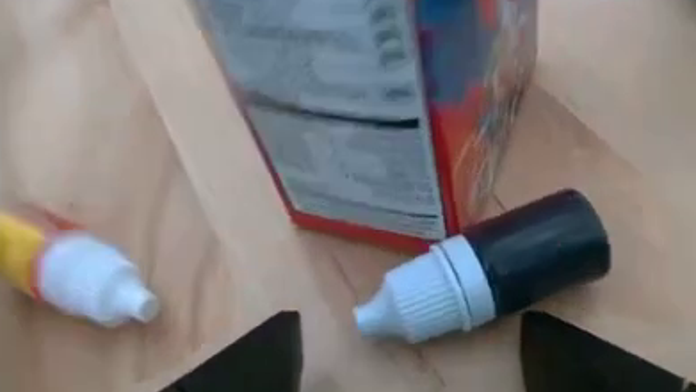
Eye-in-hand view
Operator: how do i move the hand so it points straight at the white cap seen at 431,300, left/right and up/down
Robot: Right 2 millimeters; up 12 millimeters
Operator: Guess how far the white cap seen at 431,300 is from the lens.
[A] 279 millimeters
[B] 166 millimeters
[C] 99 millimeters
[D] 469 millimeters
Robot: C
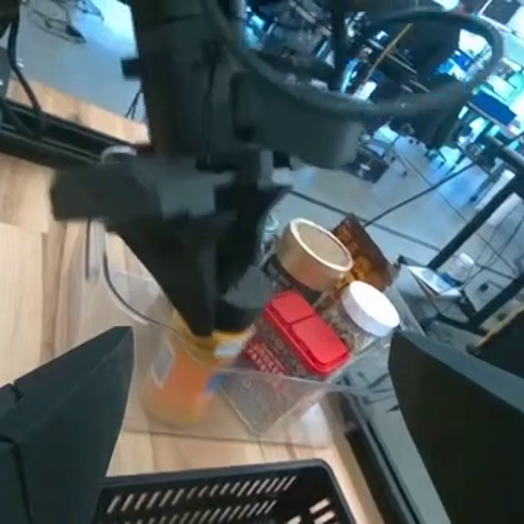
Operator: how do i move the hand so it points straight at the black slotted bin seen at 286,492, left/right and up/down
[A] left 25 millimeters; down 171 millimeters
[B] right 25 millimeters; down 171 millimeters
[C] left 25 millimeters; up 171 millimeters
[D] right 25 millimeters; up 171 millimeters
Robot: B
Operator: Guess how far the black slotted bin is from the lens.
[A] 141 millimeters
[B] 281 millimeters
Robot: B
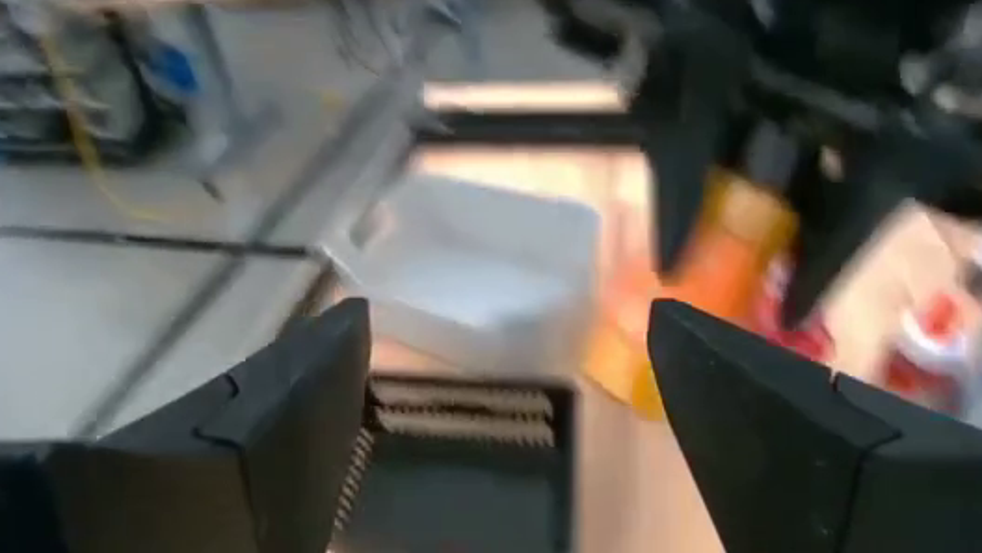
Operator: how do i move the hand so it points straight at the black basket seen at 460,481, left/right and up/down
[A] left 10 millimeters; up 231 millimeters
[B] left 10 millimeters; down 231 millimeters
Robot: B
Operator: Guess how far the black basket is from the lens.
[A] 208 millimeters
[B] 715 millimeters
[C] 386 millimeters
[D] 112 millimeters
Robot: C
